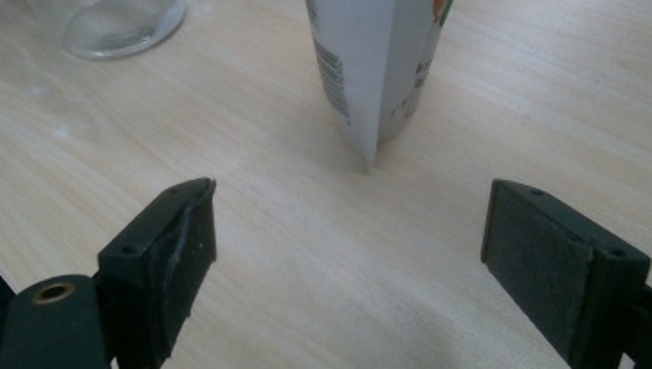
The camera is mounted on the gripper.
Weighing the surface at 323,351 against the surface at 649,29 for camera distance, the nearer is the surface at 323,351.
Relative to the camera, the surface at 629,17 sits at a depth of 21.1 centimetres.
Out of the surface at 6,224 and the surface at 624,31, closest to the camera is the surface at 6,224.
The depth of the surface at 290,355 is 12.1 centimetres.
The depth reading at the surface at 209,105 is 18.9 centimetres.
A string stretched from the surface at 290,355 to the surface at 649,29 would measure 23.7 centimetres.
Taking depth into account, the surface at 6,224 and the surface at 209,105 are 9.9 centimetres apart.
